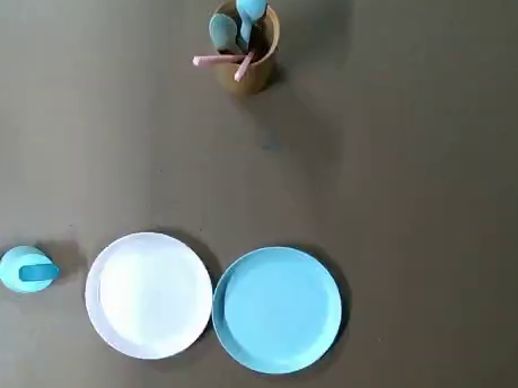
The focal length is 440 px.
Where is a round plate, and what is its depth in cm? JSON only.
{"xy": [149, 290], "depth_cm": 64.0}
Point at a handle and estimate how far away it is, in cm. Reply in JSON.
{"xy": [31, 273], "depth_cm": 58.4}
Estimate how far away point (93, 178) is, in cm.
63.2
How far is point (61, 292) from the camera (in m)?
0.649
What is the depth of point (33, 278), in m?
0.585
